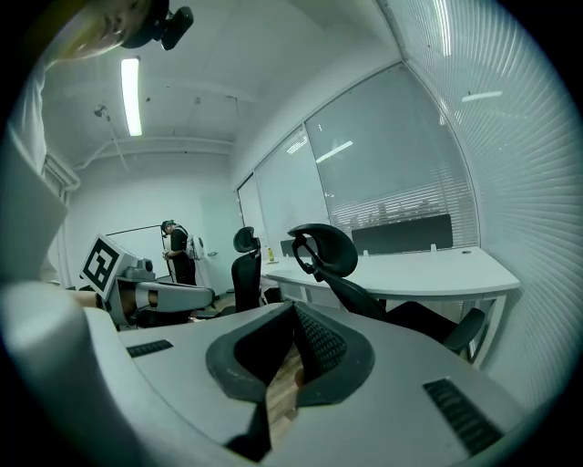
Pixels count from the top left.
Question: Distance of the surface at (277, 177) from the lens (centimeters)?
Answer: About 189.7 centimeters from the camera.

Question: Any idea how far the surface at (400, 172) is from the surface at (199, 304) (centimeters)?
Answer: 130.1 centimeters or so.

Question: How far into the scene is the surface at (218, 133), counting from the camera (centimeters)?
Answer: Approximately 240.9 centimeters.

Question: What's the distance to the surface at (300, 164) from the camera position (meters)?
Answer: About 1.555 meters from the camera.

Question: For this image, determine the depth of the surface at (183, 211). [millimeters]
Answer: The surface at (183, 211) sits about 2367 millimeters away.

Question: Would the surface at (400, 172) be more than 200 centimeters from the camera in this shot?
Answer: nope

